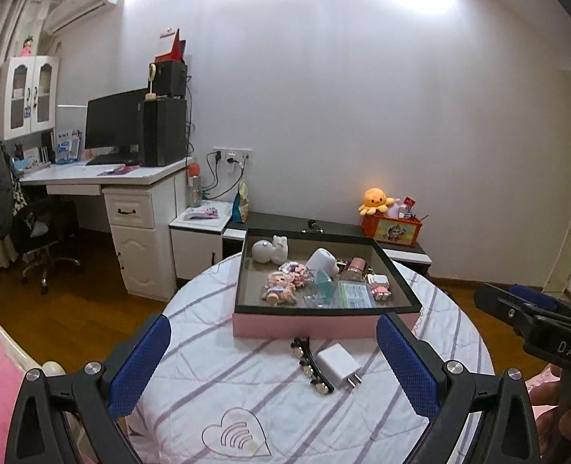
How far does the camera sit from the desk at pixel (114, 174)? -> approximately 984 mm
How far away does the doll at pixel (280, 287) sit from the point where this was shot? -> approximately 369 mm
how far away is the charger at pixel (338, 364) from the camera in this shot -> approximately 270 mm
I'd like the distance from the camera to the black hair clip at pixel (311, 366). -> approximately 275 mm
